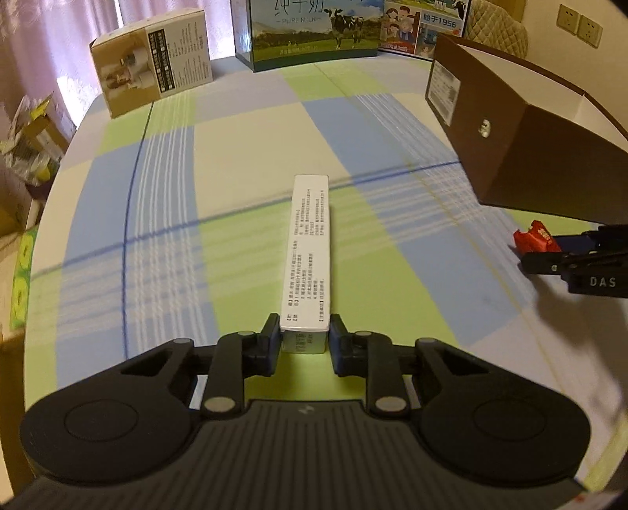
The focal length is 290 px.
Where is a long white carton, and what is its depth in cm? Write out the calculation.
Location: (309, 243)
Opposite edges: (285, 264), (330, 264)
Apparent size = 330 - 285 = 45 px
Actual size: about 2.5 cm
Distance = focal length * actual size / apparent size = 290 * 2.5 / 45 = 16.1 cm
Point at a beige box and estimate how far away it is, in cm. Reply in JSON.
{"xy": [156, 66], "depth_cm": 34.1}
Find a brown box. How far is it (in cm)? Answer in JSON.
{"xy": [510, 149], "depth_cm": 20.1}
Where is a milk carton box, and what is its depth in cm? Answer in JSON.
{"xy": [314, 35], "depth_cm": 42.3}
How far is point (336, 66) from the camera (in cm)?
46.1
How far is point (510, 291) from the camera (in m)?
0.201
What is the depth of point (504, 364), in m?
0.165
